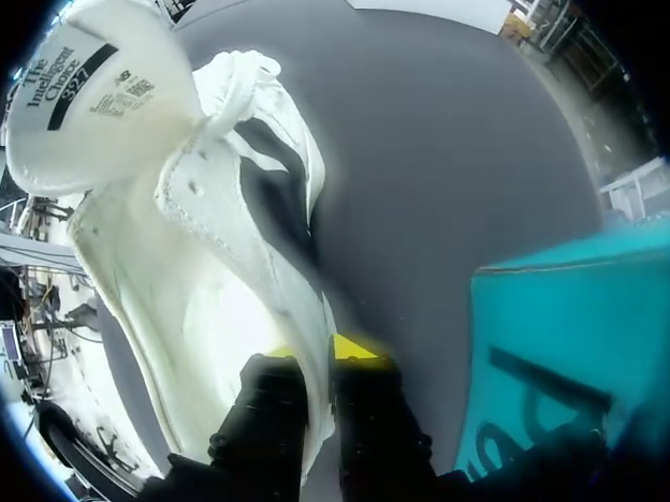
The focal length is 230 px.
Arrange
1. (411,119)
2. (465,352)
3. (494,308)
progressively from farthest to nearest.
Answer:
(411,119), (465,352), (494,308)

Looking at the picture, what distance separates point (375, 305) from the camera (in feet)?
0.483

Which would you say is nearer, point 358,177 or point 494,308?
point 494,308

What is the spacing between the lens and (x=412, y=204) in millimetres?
153

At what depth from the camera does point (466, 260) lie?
0.485 ft

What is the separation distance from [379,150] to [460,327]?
0.478 ft

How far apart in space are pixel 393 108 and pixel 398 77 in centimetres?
4.9

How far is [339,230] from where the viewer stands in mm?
153

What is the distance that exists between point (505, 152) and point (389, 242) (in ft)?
0.508

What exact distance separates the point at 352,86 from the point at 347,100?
0.021 metres

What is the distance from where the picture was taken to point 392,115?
0.161m

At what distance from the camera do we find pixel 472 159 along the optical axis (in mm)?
156

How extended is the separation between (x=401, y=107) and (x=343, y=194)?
3.94 inches

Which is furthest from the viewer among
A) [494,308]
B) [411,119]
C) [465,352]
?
[411,119]

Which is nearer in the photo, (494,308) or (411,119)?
(494,308)

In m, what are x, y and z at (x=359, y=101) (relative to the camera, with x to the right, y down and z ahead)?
(0.022, -0.129, 0.164)

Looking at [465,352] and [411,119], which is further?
[411,119]

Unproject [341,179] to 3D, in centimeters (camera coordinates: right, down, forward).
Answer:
(0.5, -5.1, 15.7)

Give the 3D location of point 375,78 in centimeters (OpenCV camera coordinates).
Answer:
(4.0, -16.3, 16.7)

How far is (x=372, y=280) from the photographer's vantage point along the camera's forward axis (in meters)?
0.149

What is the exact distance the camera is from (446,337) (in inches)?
5.62

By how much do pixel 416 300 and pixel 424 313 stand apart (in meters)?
0.012

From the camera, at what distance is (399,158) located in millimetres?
157
